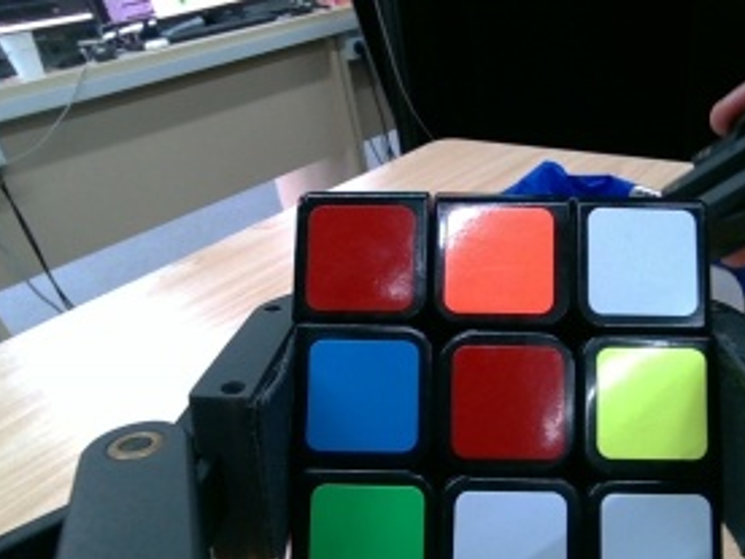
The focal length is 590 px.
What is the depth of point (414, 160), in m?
0.64
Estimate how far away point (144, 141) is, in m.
1.48
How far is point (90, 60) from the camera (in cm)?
141.7
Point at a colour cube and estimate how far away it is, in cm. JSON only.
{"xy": [506, 436], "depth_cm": 8.5}
